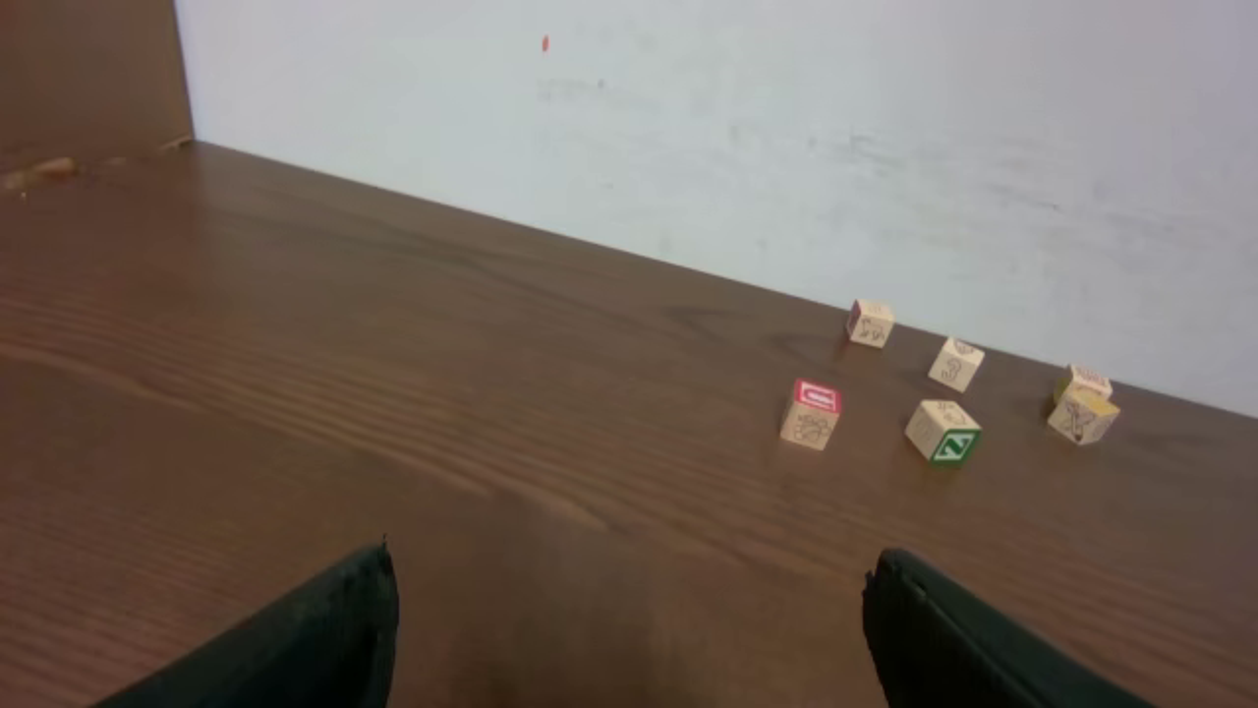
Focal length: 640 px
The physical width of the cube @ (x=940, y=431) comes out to 44 millimetres.
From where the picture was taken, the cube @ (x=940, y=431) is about 418 millimetres away.
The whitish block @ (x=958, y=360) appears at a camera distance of 515 millimetres.
